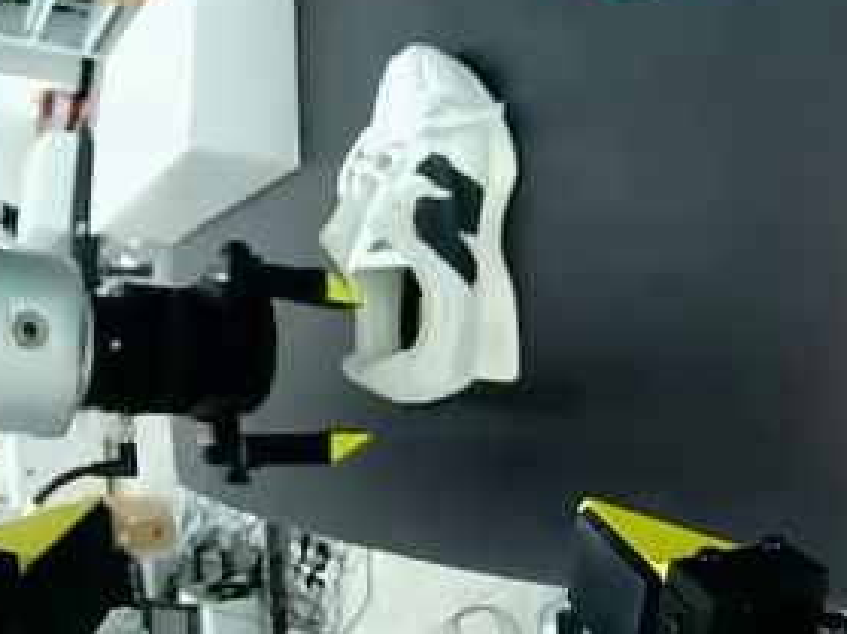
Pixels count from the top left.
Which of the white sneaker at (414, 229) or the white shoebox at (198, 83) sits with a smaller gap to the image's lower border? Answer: the white sneaker
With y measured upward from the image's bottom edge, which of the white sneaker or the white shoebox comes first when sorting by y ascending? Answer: the white sneaker
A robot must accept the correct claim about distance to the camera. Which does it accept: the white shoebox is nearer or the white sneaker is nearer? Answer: the white sneaker is nearer
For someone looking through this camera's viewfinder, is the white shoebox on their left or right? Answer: left
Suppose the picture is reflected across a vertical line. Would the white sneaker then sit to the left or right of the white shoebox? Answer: left
